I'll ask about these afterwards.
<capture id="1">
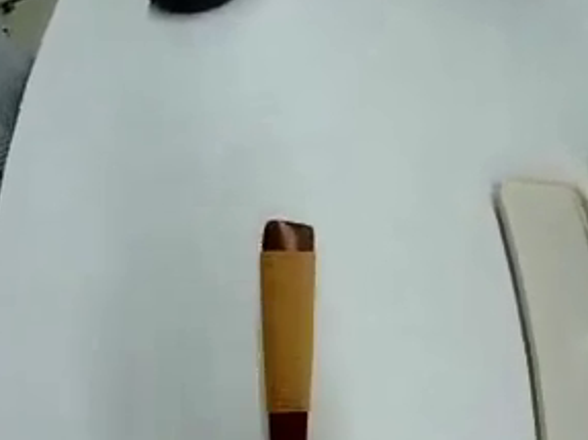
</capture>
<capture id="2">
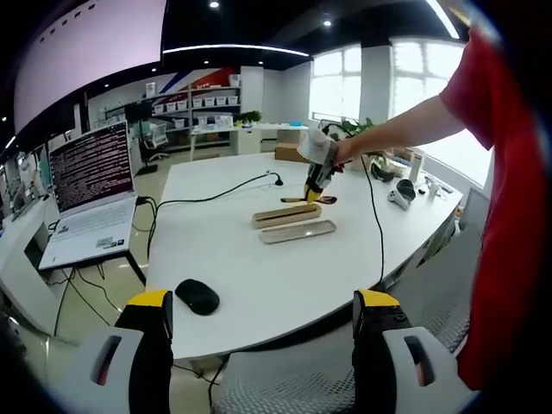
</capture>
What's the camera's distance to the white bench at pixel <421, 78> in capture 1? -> around 23.6 centimetres
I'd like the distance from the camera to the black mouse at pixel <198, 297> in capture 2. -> around 30.9 centimetres
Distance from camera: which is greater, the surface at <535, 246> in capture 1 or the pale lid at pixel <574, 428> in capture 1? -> the surface at <535, 246> in capture 1
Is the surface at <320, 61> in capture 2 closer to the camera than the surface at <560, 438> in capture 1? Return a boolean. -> false
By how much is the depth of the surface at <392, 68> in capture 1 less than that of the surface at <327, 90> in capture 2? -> 304.8 centimetres
